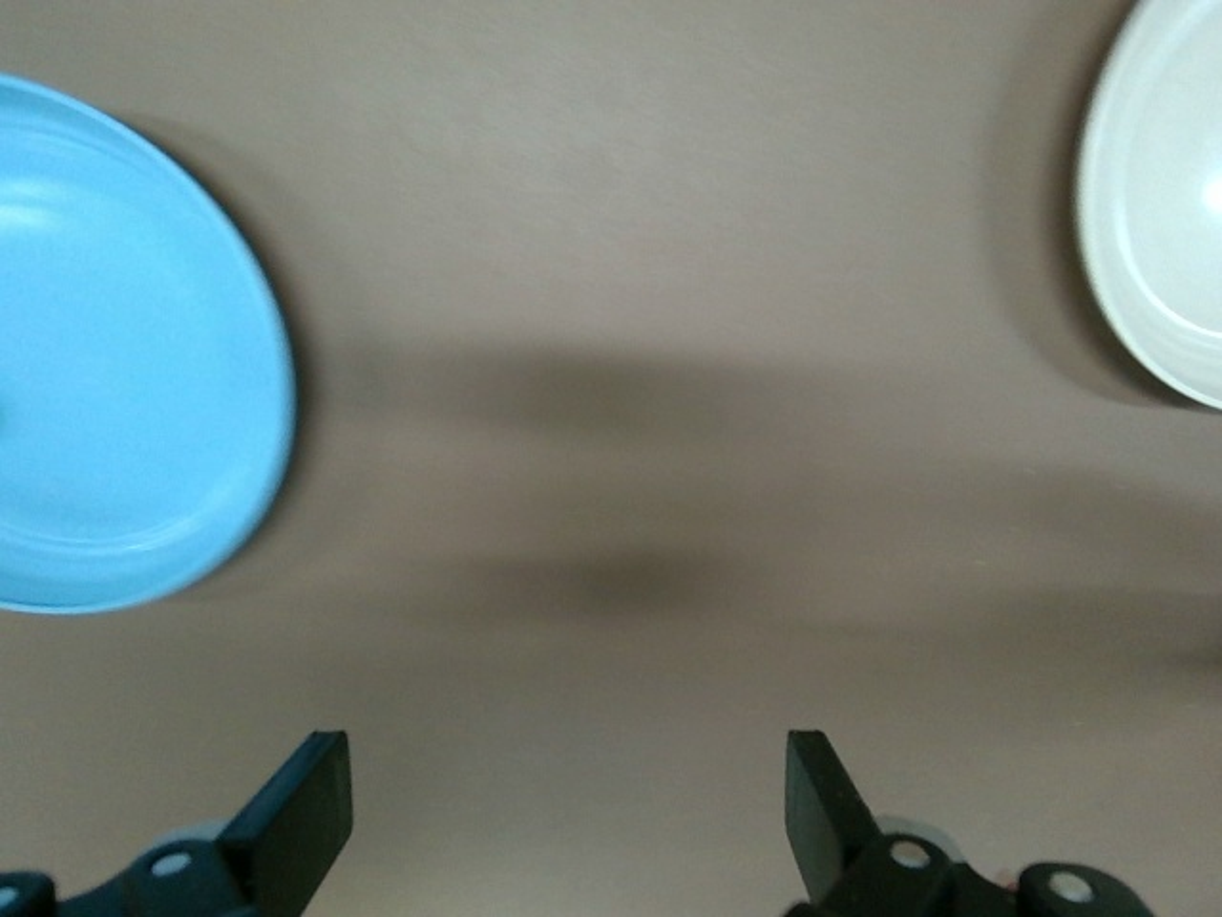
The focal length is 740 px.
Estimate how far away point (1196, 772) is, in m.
0.374
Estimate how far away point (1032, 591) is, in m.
0.342
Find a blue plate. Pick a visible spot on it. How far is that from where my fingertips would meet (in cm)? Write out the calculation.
Where the fingertips would meet: pixel (570, 746), depth ≈ 16.4 cm
Blue plate: pixel (146, 363), depth ≈ 29.1 cm
Ahead = object depth − fingertip depth = 29.1 − 16.4 = 12.7 cm
Right of the fingertips ≈ -17.6 cm
Down from the fingertips ≈ -10.3 cm
Total distance = √(ahead² + right² + down²) = √(12.7² + (-17.6)² + (-10.3)²) = 24.0 cm
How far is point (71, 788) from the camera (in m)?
0.350
